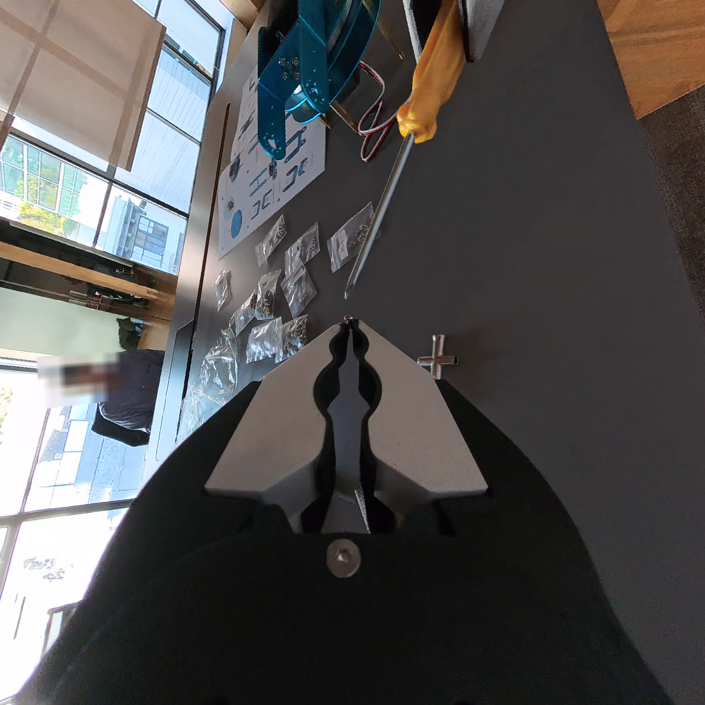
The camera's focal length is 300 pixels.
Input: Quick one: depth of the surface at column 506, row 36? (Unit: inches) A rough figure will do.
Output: 8 inches.
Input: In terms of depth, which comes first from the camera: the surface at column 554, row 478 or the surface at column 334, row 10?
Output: The surface at column 554, row 478.
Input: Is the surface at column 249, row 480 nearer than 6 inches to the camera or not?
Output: Yes.
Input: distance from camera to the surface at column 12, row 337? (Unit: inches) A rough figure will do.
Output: 110 inches.
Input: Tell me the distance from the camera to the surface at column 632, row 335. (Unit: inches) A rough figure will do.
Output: 5 inches.
